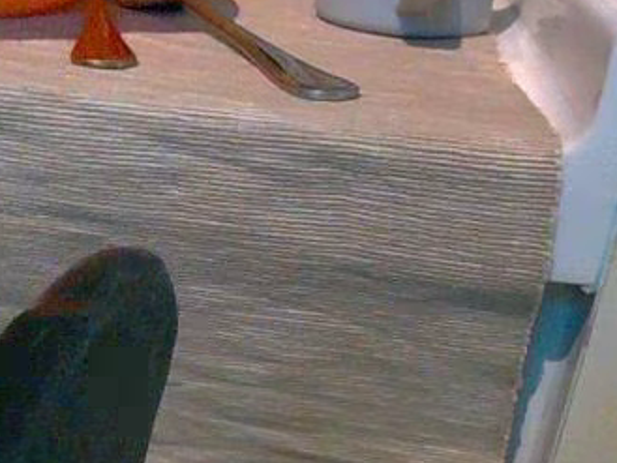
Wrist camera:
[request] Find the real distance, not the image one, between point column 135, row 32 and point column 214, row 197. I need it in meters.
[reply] About 0.096m
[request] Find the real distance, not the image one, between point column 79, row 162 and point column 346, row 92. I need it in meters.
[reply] About 0.072m
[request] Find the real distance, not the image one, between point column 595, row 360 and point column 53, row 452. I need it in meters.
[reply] About 0.164m
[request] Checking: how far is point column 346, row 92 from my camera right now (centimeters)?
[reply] About 20.6cm
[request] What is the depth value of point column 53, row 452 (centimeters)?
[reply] About 6.4cm
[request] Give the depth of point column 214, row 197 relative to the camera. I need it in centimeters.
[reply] About 19.4cm
